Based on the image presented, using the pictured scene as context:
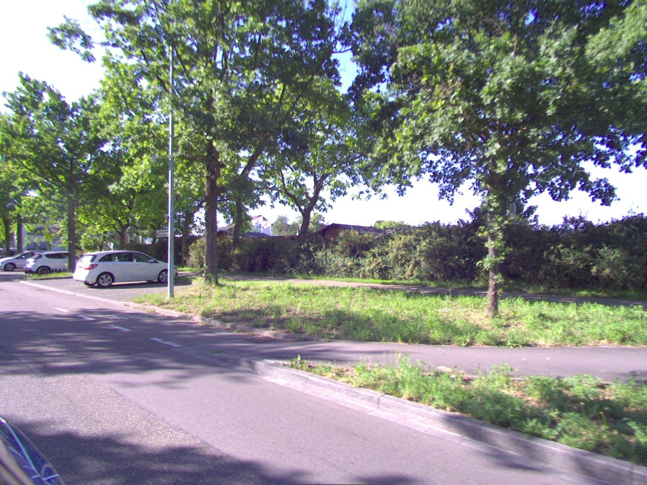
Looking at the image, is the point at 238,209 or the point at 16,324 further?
the point at 238,209

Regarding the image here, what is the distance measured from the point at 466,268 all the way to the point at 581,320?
8671 millimetres

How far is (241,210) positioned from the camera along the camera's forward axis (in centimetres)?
2685

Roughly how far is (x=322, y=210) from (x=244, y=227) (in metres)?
8.98

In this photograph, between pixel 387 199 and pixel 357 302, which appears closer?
pixel 357 302

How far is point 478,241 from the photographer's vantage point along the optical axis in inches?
605

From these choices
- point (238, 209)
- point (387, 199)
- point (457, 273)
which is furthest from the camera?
point (238, 209)

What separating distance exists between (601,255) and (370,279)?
870 cm

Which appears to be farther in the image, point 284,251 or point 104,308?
point 284,251

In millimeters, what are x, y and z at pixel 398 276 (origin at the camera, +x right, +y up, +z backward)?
(3233, -1406, -17224)

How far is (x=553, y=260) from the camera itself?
43.2ft

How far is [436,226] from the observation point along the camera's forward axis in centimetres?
1698

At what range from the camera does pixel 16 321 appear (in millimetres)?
9032

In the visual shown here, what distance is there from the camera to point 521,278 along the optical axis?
1527cm

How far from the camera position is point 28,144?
23876 millimetres

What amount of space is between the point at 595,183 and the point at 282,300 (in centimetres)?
1312

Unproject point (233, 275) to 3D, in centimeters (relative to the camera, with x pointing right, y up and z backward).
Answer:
(-506, -185, -2315)

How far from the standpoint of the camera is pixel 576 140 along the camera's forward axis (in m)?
7.20

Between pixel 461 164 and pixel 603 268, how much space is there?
7.47 m

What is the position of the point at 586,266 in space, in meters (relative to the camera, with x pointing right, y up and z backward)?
(8.45, -0.77, -12.66)

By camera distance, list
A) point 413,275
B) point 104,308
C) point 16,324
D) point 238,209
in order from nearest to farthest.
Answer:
point 16,324 < point 104,308 < point 413,275 < point 238,209

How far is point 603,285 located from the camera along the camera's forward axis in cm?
1222

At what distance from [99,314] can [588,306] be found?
38.3ft
